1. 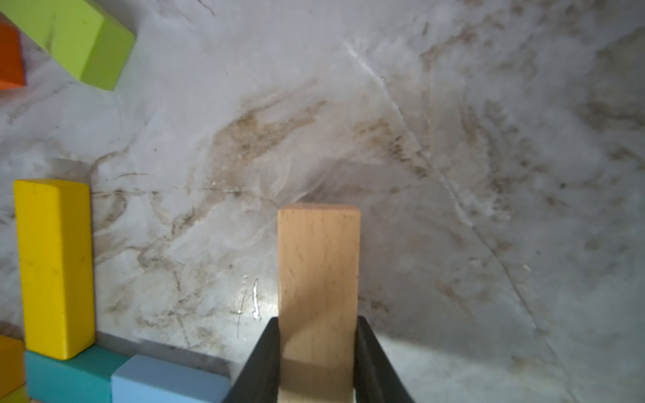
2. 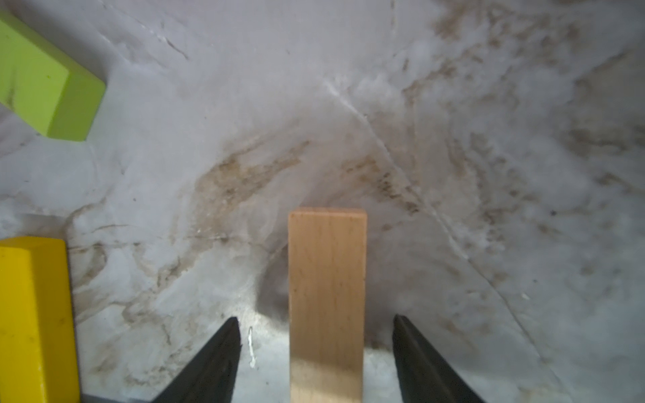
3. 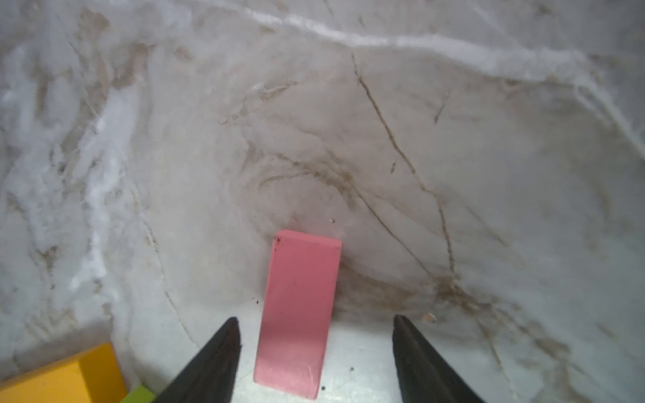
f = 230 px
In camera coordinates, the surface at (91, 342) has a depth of 122 millimeters.
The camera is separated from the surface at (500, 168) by 96 millimeters.
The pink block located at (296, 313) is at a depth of 93 millimeters.
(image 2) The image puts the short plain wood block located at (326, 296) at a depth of 86 millimeters.
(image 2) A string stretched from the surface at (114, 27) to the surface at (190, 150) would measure 63 millimeters.
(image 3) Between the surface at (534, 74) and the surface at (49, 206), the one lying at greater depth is the surface at (49, 206).
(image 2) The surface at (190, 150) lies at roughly 103 millimeters from the camera.
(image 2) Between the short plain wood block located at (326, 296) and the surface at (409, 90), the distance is 81 millimeters.
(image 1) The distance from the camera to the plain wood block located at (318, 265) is 81 millimeters.
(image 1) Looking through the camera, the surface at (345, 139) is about 97 millimeters away.
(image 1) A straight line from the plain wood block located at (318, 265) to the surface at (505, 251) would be 76 millimeters long.
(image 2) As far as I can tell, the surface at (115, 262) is 115 millimeters from the camera.
